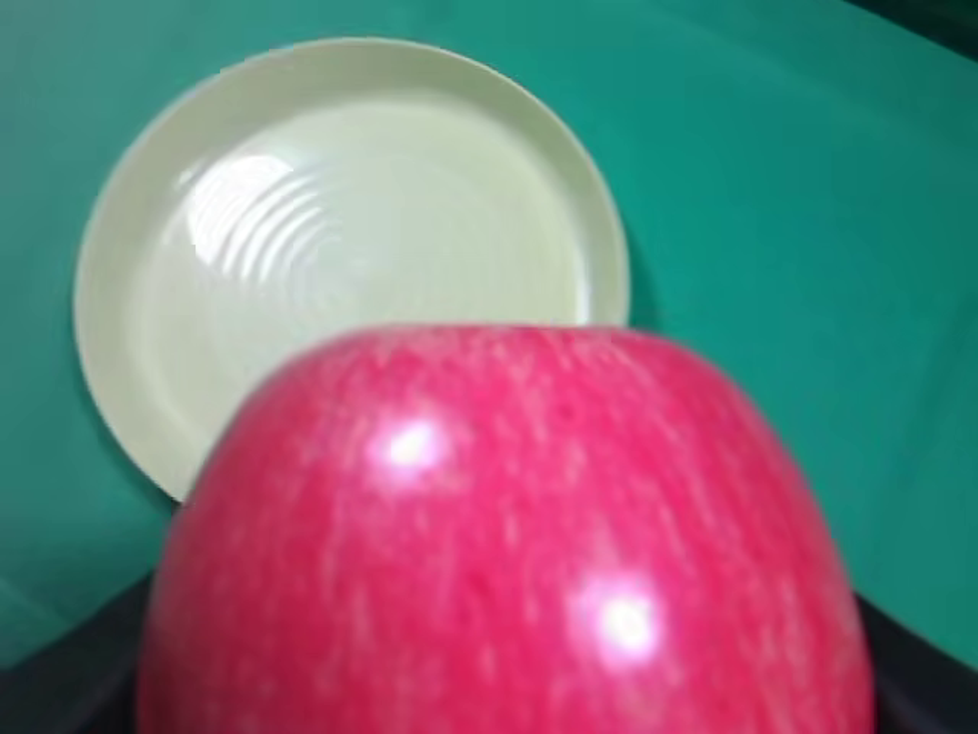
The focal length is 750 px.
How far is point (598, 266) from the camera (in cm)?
26.0
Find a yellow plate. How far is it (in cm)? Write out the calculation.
Position in the image: (352, 231)
Edges: (73, 335), (575, 137)
Apparent size = √((575 − 73)² + (335 − 137)²) = 540 px
True size ≈ 18.5 cm
Distance from the camera = focal length × true size / apparent size = 750 × 18.5 / 540 = 25.7 cm
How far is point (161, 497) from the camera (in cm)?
24.9
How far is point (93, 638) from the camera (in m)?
0.081
